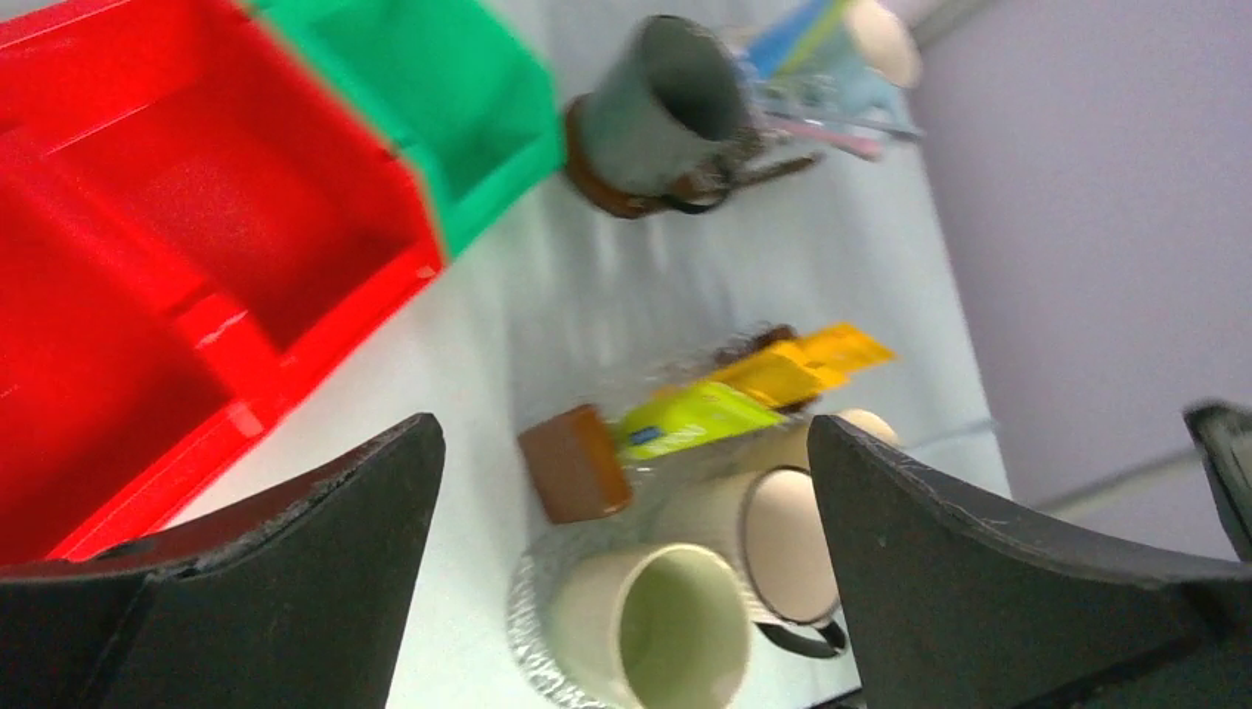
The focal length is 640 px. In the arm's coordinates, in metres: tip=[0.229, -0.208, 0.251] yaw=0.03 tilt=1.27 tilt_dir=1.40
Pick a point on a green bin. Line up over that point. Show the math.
Green bin: at (436, 74)
Spot straight below the gripper: (390, 519)
Gap right in the picture ≈ -0.008 m, ignoring height (the point only appears right of the landing spot because of the viewpoint)
Gap up in the picture ≈ 0.289 m
Picture right, in the arm's axes = (cos(yaw), sin(yaw)) = (cos(0.03), sin(0.03)) = (1.000, 0.030)
Picture up, in the arm's axes = (-sin(yaw), cos(yaw)) = (-0.030, 1.000)
Move = gap right · picture right + gap up · picture up = -0.008 · (1.000, 0.030) + 0.289 · (-0.030, 1.000) = (-0.017, 0.289) m
Goal = tip + move = (0.229, -0.208) + (-0.017, 0.289) = (0.212, 0.081) m
Length of the move = √((-0.017)² + 0.289²) = 0.289 m
Lined up before moving (within 0.02 m)? 0.289 ≥ 0.02, so no
